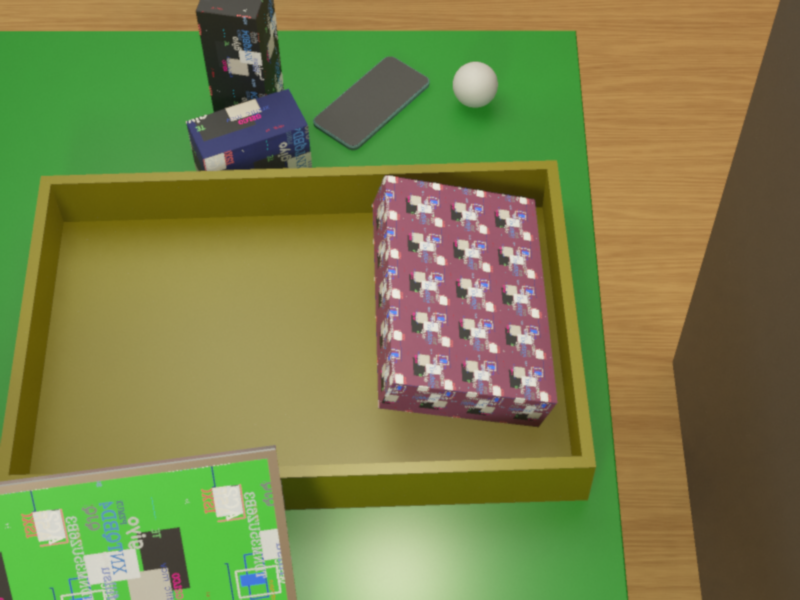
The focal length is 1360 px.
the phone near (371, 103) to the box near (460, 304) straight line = 0.38 meters
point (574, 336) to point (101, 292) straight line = 0.55 meters
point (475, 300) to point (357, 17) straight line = 1.70 meters
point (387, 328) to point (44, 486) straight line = 0.39 meters
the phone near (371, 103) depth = 1.73 meters
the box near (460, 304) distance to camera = 1.46 meters
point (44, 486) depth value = 1.23 meters
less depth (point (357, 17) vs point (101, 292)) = Point (101, 292)
